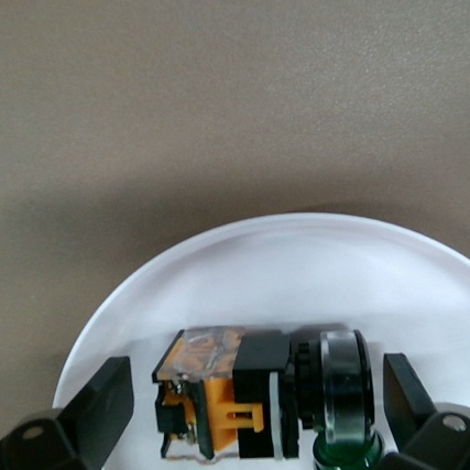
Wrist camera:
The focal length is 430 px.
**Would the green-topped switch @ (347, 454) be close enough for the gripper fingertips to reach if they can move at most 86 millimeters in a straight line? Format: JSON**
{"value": true}

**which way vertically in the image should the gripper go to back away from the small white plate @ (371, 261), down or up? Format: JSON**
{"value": "down"}

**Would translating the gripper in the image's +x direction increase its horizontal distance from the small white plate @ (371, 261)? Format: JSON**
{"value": false}

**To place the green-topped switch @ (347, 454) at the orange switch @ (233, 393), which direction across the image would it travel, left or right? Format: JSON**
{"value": "left"}

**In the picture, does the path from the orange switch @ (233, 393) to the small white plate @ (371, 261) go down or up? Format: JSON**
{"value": "up"}

